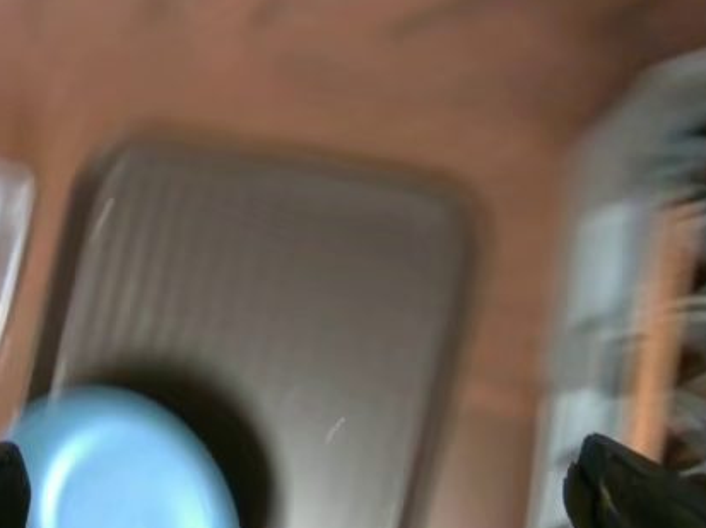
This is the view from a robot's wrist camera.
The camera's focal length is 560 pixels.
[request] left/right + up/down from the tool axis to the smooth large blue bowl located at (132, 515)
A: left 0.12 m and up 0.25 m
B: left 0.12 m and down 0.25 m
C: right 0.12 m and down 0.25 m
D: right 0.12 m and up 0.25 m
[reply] B
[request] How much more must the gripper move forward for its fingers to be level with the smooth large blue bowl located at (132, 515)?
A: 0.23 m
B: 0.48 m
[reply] A
